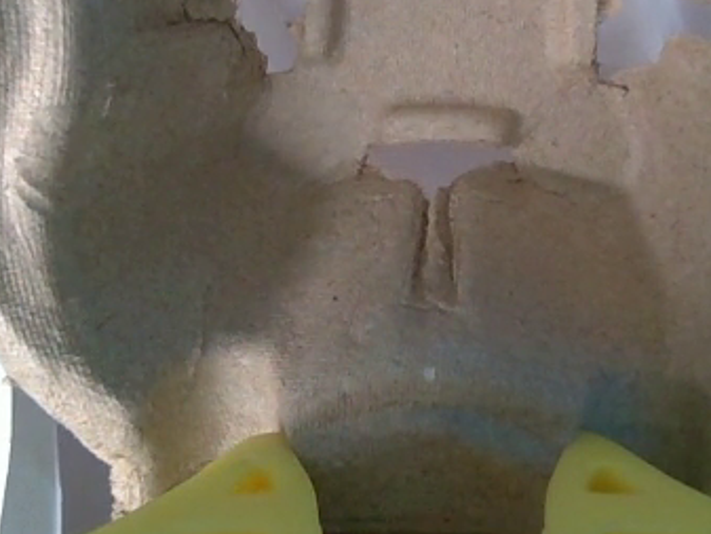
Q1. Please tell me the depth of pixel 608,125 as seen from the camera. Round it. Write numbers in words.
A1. Ten centimetres

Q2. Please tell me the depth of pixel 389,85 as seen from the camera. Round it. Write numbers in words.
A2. Ten centimetres

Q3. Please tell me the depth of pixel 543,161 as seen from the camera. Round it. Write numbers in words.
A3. Ten centimetres

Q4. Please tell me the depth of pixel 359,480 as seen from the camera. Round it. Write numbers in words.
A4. Nine centimetres

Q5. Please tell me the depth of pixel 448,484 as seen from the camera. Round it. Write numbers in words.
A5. Nine centimetres

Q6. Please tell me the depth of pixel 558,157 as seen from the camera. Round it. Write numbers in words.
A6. Ten centimetres

